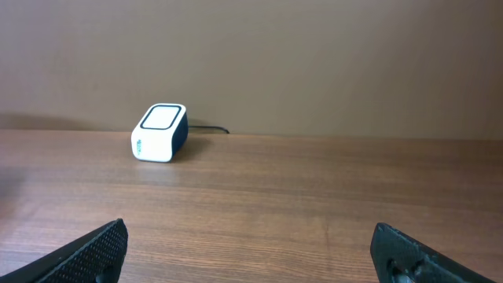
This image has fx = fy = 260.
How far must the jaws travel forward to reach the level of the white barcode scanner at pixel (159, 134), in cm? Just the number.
38.9
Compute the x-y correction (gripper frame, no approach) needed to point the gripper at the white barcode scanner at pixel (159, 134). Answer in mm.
179 to the left and 126 down
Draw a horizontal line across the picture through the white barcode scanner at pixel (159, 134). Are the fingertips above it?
no
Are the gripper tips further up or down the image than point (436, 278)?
up
